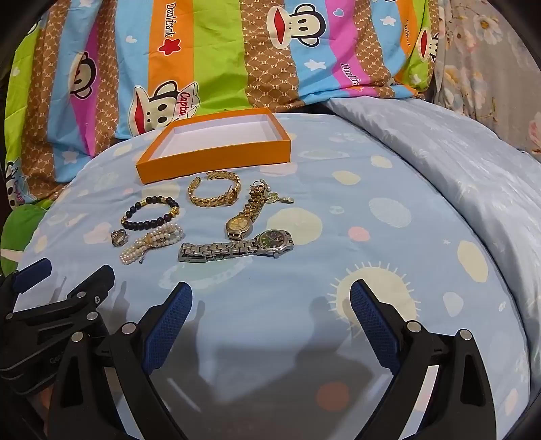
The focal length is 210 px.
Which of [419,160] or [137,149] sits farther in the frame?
[137,149]

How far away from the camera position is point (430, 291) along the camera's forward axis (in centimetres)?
12.6

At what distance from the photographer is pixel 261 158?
257 mm

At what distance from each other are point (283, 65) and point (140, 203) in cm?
52.6

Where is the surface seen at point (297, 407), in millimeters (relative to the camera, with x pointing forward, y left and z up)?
(86, -15, -101)

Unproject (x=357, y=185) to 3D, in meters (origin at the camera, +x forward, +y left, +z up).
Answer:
(0.223, -0.098, 0.048)

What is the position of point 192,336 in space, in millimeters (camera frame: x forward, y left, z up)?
(115, 51, -70)

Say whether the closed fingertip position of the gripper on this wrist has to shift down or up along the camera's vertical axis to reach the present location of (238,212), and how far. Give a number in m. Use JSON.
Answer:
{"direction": "up", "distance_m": 0.051}

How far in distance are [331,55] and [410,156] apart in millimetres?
464

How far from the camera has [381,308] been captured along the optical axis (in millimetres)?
82

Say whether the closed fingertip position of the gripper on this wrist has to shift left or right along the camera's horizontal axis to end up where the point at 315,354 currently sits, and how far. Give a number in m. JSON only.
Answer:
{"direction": "right", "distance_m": 0.025}

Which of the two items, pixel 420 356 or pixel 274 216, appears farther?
pixel 274 216

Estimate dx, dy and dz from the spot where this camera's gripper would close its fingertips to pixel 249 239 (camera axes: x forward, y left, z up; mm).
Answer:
(38, 19, 27)

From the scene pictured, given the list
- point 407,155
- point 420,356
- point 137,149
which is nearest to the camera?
point 420,356

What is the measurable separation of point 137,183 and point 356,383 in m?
0.331

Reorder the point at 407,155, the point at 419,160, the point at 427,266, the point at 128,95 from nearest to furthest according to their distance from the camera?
the point at 427,266 < the point at 419,160 < the point at 407,155 < the point at 128,95

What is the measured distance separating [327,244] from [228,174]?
0.470 ft

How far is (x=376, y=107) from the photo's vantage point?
40.1 cm

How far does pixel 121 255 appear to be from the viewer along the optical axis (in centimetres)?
16.0

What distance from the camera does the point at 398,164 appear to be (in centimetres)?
26.7

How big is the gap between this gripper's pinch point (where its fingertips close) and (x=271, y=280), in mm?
15

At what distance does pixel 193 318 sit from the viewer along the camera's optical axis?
0.408 feet

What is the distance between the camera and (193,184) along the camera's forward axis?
22.7 centimetres

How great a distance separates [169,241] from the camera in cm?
16.9

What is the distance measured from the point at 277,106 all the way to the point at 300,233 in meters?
0.441

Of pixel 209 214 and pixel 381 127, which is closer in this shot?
pixel 209 214

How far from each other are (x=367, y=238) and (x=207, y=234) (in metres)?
0.140
